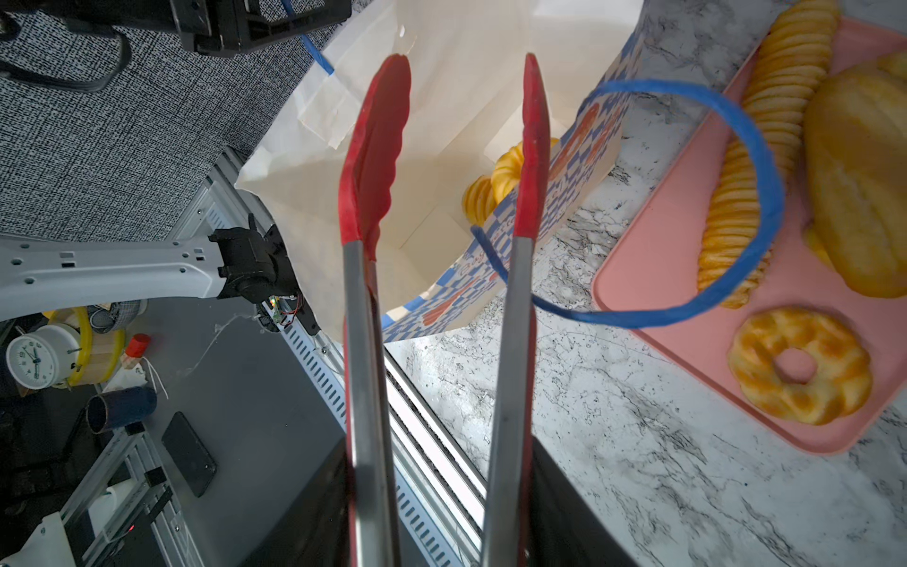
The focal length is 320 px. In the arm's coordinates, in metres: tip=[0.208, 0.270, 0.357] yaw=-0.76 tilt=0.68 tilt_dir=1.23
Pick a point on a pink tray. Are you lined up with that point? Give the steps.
Pink tray: at (647, 274)
Spot straight below the gripper: (519, 352)
Offset right in the picture ≈ 0.154 m
Offset up in the picture ≈ 0.088 m
Picture right, in the arm's axes = (cos(yaw), sin(yaw)) = (cos(-0.76), sin(-0.76)) = (0.725, -0.689)
Picture up, in the arm's axes = (-sin(yaw), cos(yaw)) = (0.689, 0.725)
Move = offset right · picture right + offset up · picture up = 0.154 · (0.725, -0.689) + 0.088 · (0.689, 0.725) = (0.172, -0.042) m
Goal = tip + move = (0.208, 0.270) + (0.172, -0.042) = (0.380, 0.228) m
Length of the move = √(0.172² + (-0.042)²) = 0.177 m
Lined up (within 0.02 m)? 0.177 ≥ 0.02, so no
